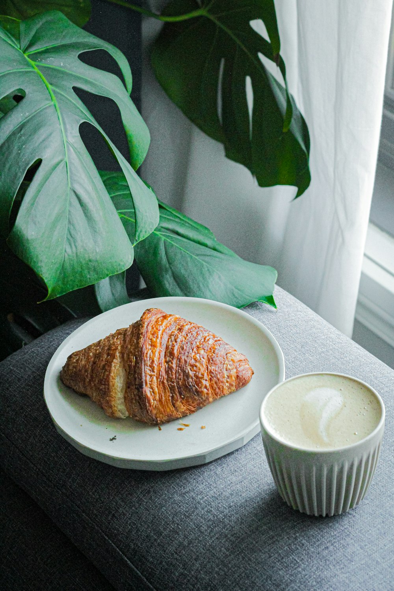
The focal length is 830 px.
Question: The white ceramic plate at (x=168, y=441) width?
(A) 373 mm (B) 205 mm
Answer: B

Question: Estimate the cup of coffee at (x=322, y=440)'s real width, not how big it looks in the image.
(A) 21 mm (B) 173 mm (C) 43 mm (D) 86 mm
Answer: D

Question: Length of the croissant at (x=156, y=368)?
(A) 164 mm (B) 113 mm
Answer: A

Question: gripper aperture needed for the croissant at (x=156, y=368)?
(A) 205 mm (B) 101 mm (C) 50 mm (D) 417 mm
Answer: B

Question: Can I get the width of the white ceramic cup at (x=322, y=466)?
(A) 151 mm (B) 106 mm
Answer: B

Question: Estimate how far the white ceramic cup at (x=322, y=466) lies from the white ceramic plate at (x=168, y=441) in the physical scene.
(A) 35 mm (B) 17 mm (C) 73 mm (D) 150 mm
Answer: D

Question: Compare the depth of the monstera leaf at (x=185, y=259) and the white ceramic plate at (x=168, y=441); which is closer to the camera?
(A) the monstera leaf (B) the white ceramic plate
Answer: B

